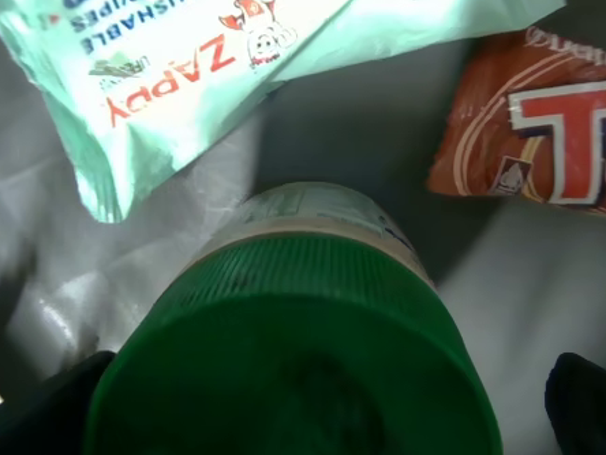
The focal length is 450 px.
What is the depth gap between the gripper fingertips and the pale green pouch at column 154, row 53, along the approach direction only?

3.3 cm.

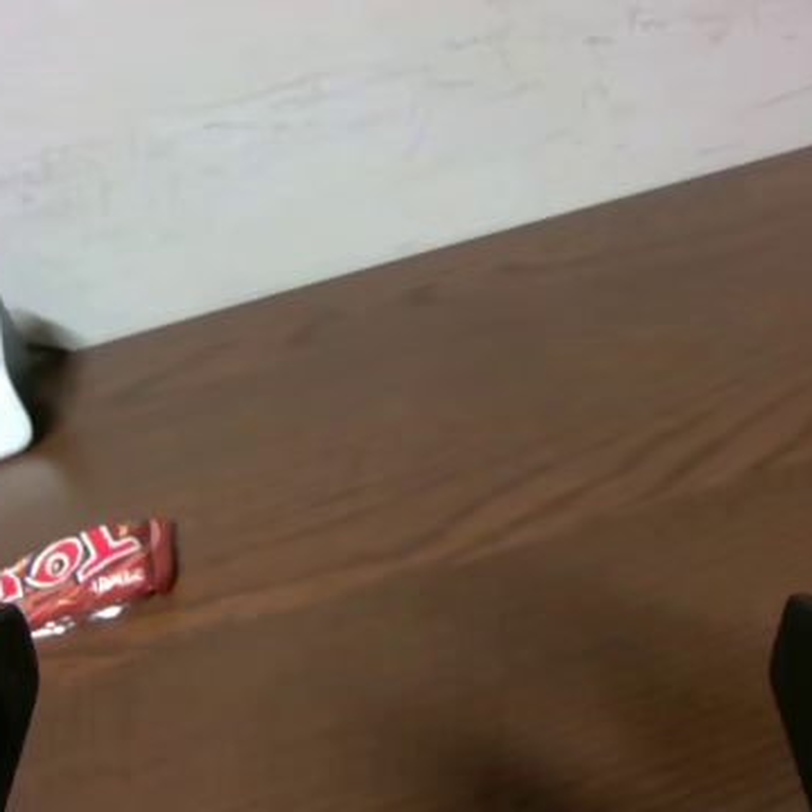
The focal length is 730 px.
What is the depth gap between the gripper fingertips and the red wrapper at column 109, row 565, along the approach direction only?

20.4 cm.

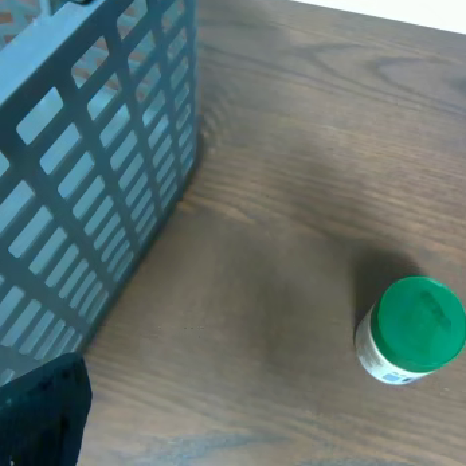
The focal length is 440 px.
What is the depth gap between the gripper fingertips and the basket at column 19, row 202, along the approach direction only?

10.5 cm.

